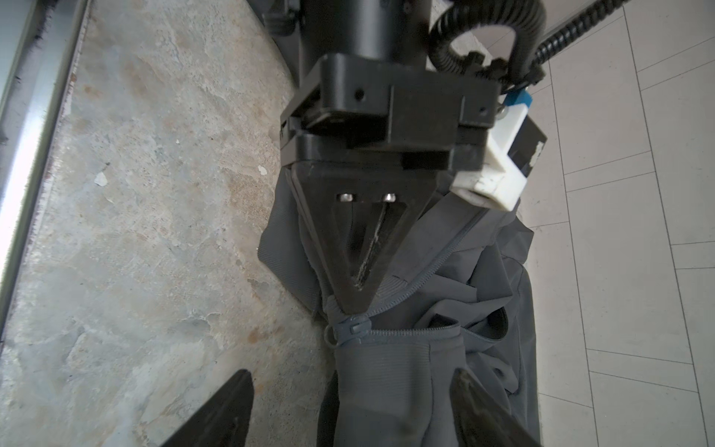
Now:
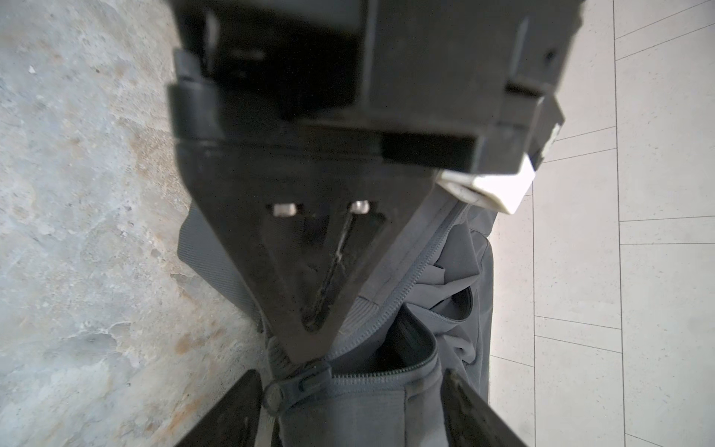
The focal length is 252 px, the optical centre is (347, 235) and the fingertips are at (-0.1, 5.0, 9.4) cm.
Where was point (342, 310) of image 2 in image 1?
[379, 276]
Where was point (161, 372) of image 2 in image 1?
[237, 356]
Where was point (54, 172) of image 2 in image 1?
[183, 204]
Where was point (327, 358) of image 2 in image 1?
[368, 314]
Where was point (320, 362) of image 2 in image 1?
[363, 316]
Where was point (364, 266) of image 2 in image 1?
[393, 241]
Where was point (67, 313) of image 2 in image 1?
[183, 302]
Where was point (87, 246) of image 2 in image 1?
[198, 255]
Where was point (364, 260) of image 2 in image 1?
[393, 236]
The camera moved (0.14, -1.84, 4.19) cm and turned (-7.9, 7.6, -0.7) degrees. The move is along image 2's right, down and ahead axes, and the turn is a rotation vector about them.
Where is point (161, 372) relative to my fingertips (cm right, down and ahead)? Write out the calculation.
In image 1: (237, 356)
Lens distortion: small
Without the rotation = (237, 356) rotated by (7.9, -7.6, 0.7) degrees = (201, 321)
Disparity in y = 321 - 372 = -51 px
Pixels from centre = 321 - 235 = 86 px
Depth = (focal length · move down - pixels from centre · move ahead) / disparity = (252 · (-1.84) - 86 · 4.19) / (-51) = (-463.68 - 360.34) / (-51) = -824.02 / (-51) = 16.2 cm
Right of the camera ≈ -12.0 cm
Down from the camera ≈ 8.2 cm
Offset = (right, down, depth) - fingertips = (-12.0, 8.2, 16.2) - (-0.1, 5.0, 9.4) = (-11.9, 3.2, 6.8) cm
Between the fingers? no
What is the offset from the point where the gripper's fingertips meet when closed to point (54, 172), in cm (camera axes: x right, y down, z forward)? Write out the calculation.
In image 1: (183, 204)
Lens distortion: small
Without the rotation = (183, 204) rotated by (7.9, -7.6, 0.7) degrees = (125, 160)
Disparity in x = 125 - 54 = 71 px
Pixels from centre = 125 - 347 = -222 px
Depth = (focal length · move right - pixels from centre · move ahead) / disparity = (252 · 0.14 - (-222) · 4.19) / 71 = (35.28 - (-930.18)) / 71 = 965.46 / 71 = 13.6 cm
Right of the camera = (x - centre x) · depth / focal length = (54 - 347) · 13.6 / 252 = -15.8 cm
Down from the camera = (y - centre y) · depth / focal length = (172 - 235) · 13.6 / 252 = -3.4 cm
Offset = (right, down, depth) - fingertips = (-15.8, -3.4, 13.6) - (-0.1, 5.0, 9.4) = (-15.7, -8.4, 4.2) cm
Between the fingers? no
